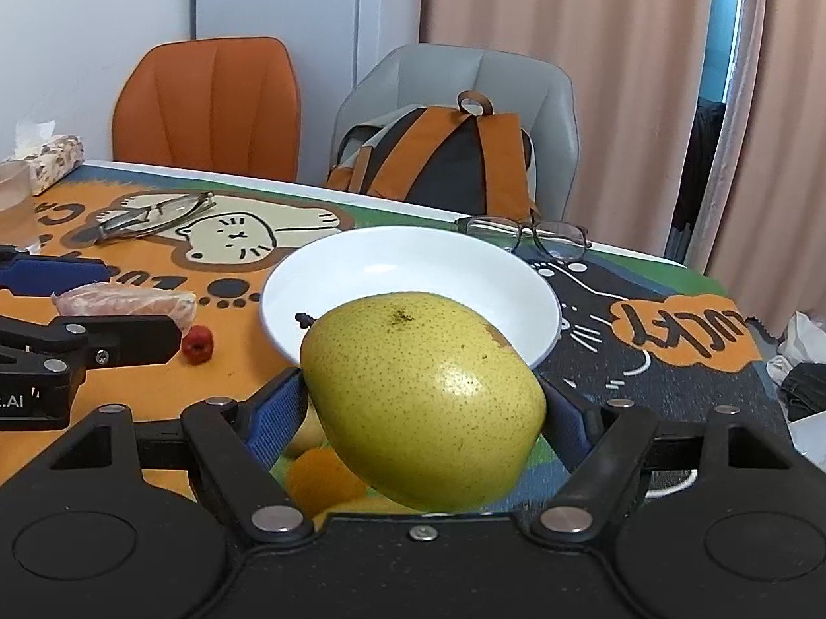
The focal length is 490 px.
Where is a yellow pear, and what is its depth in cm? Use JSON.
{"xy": [428, 405], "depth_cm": 10.3}
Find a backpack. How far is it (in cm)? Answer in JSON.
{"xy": [461, 161], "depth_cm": 78.6}
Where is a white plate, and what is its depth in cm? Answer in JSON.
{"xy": [333, 271], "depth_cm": 37.9}
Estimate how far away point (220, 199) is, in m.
0.553
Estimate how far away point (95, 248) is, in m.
0.427
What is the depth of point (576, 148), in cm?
77.7
